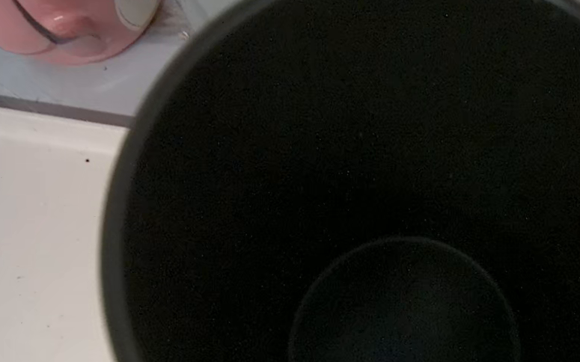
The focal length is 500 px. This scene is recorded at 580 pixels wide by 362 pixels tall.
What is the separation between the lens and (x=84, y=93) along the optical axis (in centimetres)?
28.7

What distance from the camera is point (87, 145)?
0.272 m

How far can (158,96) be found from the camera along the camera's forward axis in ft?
0.254

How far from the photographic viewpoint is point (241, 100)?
89 millimetres

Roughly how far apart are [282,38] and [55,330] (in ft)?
0.663

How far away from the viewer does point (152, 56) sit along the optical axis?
290 mm

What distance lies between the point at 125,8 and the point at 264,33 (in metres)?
0.205

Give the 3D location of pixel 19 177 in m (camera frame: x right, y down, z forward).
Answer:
(-0.123, 0.002, 0.272)

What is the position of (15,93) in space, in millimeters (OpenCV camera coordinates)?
(-130, -36, 293)

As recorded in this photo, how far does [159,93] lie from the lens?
0.078m

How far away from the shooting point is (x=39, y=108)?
0.288 meters

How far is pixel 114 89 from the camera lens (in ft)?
0.939

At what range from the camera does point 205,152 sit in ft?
0.287

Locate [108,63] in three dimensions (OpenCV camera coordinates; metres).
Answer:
(-0.086, -0.052, 0.292)
